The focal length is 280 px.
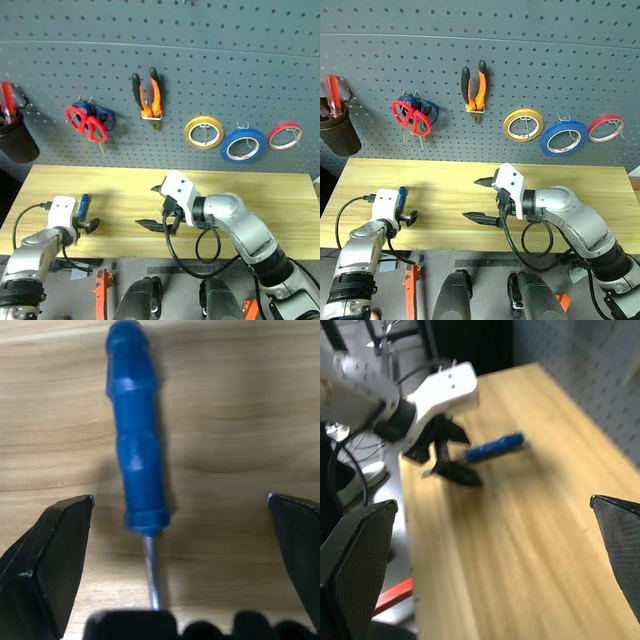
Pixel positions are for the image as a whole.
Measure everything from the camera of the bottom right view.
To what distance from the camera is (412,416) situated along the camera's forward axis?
0.279 metres

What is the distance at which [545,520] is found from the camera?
12.30 inches

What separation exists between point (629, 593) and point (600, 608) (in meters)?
0.194

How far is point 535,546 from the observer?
0.963 feet

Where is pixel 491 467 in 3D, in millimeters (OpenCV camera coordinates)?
(15, -16, 380)

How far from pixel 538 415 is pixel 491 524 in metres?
0.211

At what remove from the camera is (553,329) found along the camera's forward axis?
1.482ft

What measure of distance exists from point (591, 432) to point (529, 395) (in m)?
0.133

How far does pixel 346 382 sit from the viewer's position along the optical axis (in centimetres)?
22.8

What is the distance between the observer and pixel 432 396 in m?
0.277

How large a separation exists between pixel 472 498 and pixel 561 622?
0.167 m

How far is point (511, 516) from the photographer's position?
1.057 feet

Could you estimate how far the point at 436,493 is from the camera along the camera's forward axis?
0.362 m

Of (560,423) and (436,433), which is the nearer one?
(436,433)

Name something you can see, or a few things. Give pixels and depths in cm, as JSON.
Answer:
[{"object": "screwdriver", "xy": [494, 445], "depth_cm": 38.6}]

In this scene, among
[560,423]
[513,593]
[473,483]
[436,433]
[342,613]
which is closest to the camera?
[342,613]

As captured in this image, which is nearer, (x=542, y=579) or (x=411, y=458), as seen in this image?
(x=542, y=579)

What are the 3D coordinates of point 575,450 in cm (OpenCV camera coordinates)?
(12.7, -3.8, 37.9)
